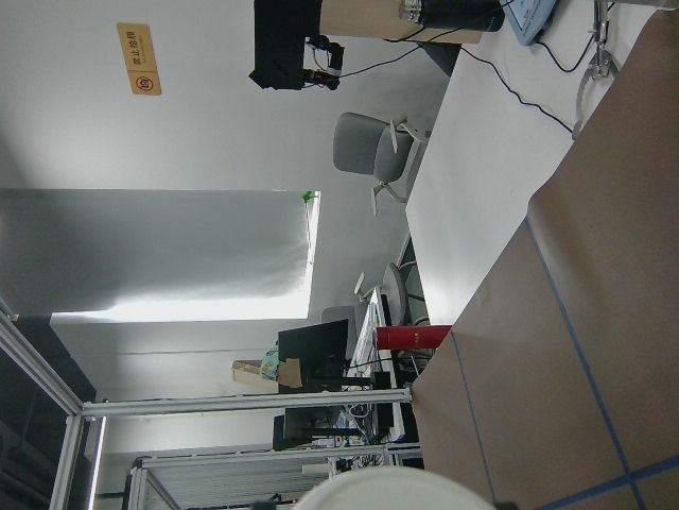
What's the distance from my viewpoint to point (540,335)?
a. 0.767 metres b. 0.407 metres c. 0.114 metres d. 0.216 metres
a
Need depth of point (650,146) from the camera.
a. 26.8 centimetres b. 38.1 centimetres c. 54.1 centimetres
c
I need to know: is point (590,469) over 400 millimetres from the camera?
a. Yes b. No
a
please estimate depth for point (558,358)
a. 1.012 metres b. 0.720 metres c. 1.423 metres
b
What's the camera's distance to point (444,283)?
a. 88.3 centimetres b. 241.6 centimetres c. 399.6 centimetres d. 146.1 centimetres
d
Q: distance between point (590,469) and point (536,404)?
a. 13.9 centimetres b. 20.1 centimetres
a
